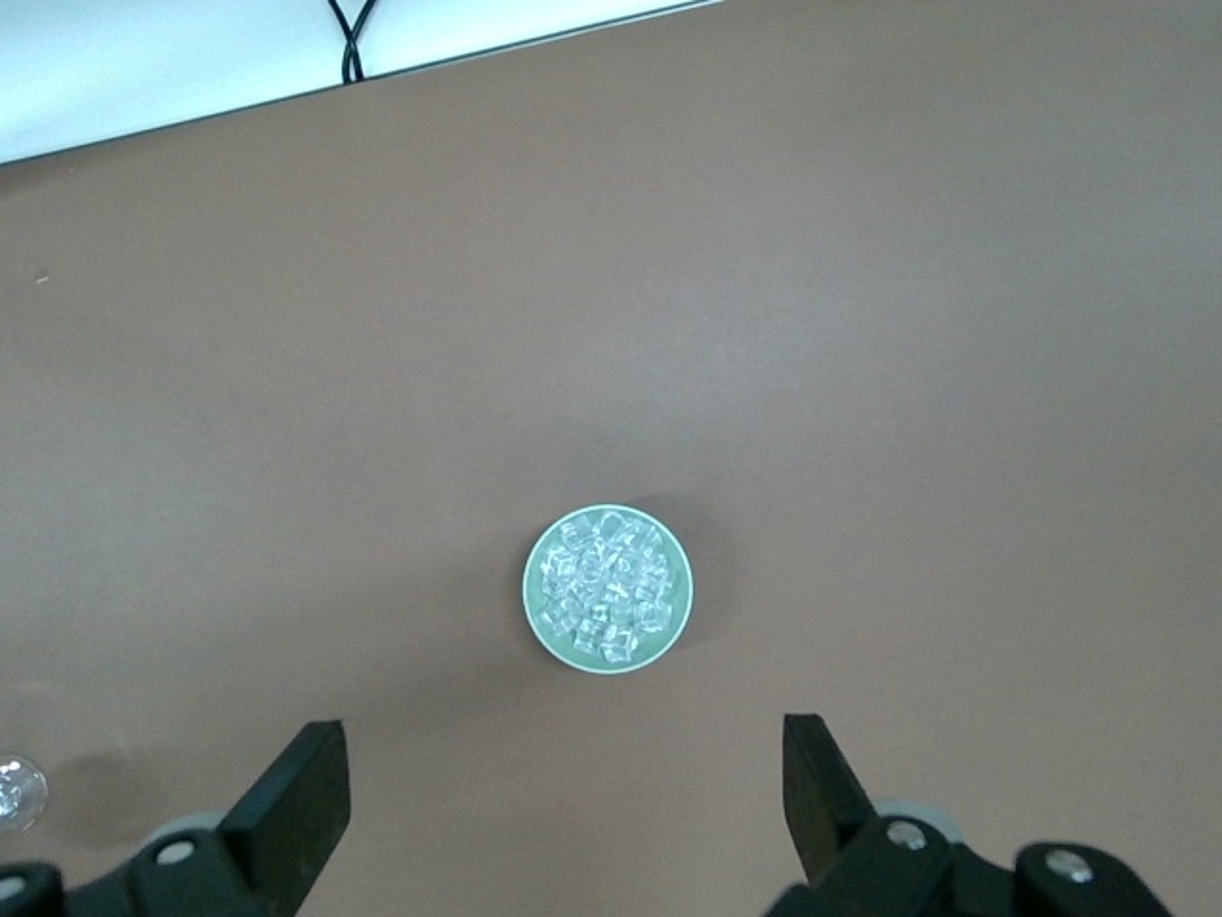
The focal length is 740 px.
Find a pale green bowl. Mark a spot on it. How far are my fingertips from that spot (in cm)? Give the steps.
Where the fingertips would meet: at (566, 730), depth ~ 16.4 cm
Pale green bowl: at (655, 644), depth ~ 59.2 cm
Forward = object depth - fingertip depth = 59.2 - 16.4 = 42.8 cm
Right of the fingertips ~ 4.3 cm
Down from the fingertips ~ 8.7 cm
Straight-line distance = sqrt(forward**2 + right**2 + down**2) = sqrt(42.8**2 + 4.3**2 + 8.7**2) = 43.9 cm
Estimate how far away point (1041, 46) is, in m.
0.619
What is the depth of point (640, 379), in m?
0.629
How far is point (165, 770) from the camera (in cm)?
63.8
